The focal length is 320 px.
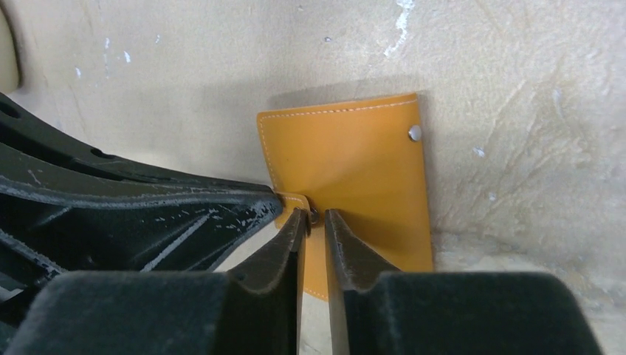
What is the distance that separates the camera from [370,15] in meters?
0.128

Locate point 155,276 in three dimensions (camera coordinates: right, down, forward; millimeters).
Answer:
(-17, 10, 34)

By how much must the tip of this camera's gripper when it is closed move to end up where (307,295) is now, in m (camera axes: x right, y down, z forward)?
(-0.006, 0.058, 0.060)

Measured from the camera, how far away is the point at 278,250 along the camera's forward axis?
94 mm

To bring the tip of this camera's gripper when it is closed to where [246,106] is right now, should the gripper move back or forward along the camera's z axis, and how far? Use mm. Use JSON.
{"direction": "forward", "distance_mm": 28}

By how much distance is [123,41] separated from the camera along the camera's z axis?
8.22 inches

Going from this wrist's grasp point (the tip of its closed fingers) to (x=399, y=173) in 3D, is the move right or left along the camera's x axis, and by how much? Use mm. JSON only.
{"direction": "right", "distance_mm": 36}

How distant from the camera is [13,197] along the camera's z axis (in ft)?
0.331

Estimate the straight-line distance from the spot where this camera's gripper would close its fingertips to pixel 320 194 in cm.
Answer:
1.3

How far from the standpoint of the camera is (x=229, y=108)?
7.25 inches

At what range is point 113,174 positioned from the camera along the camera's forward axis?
0.128 m

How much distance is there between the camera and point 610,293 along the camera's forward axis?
0.121 m

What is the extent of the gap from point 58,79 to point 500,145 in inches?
13.17

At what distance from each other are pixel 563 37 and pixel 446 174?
0.197ft

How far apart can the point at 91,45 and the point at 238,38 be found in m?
0.141

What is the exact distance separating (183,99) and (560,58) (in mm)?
191

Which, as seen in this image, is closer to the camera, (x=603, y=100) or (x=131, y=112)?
(x=603, y=100)

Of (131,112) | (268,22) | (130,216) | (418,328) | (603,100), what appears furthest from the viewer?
(131,112)

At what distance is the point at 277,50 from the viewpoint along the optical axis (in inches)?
6.09

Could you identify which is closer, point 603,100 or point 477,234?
point 603,100

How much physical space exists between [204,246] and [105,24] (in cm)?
17.5

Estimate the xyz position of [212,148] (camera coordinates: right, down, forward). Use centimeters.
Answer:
(-6.7, -2.2, 20.3)

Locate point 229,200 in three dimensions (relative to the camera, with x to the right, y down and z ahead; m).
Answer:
(-0.040, 0.008, 0.143)

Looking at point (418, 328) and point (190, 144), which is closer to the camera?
point (418, 328)

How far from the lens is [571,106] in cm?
10.7

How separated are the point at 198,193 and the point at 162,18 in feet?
0.389

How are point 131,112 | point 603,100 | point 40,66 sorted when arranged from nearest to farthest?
point 603,100 < point 131,112 < point 40,66
